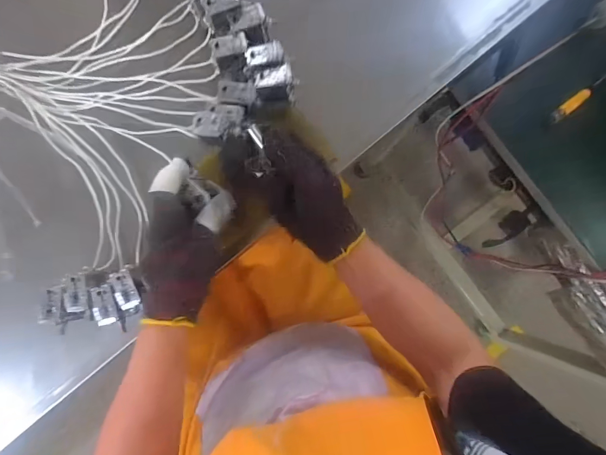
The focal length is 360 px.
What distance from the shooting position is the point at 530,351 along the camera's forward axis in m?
0.98

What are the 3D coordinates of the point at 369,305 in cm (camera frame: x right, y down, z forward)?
(7.0, 8.3, 37.3)

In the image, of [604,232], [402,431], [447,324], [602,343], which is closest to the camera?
[402,431]

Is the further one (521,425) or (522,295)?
(522,295)

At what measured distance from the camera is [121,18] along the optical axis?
0.45 meters

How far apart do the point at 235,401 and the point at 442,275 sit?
100.6cm

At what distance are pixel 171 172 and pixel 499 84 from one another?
44.8 cm

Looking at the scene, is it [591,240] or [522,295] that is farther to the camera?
[522,295]

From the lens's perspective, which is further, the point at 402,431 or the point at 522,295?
the point at 522,295

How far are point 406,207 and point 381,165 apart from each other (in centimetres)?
16.6

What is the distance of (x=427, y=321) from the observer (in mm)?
341

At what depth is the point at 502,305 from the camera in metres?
1.32

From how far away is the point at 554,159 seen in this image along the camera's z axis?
0.63 m

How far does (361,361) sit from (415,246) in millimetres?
930

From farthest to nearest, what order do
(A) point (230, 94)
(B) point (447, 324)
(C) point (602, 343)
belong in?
(C) point (602, 343)
(A) point (230, 94)
(B) point (447, 324)

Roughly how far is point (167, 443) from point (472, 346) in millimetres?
293

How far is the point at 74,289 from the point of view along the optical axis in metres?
0.36

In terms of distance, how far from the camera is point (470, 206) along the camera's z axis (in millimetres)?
1217

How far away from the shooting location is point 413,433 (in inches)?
9.42

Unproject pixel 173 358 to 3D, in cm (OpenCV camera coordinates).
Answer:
(-11.7, 11.9, 32.3)

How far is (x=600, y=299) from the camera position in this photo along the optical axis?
59.1 centimetres

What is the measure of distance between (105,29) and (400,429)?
534 millimetres

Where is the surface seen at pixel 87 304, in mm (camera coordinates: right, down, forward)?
(-220, 79, 366)
